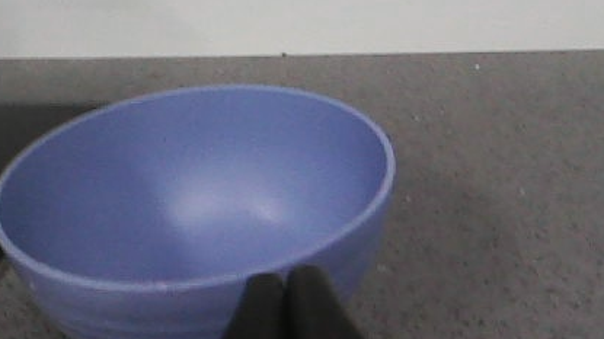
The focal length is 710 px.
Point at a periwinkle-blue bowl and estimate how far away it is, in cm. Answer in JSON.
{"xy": [134, 218], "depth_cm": 33.5}
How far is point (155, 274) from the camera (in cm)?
31.5
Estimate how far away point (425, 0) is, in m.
0.545
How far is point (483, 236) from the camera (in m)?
0.340
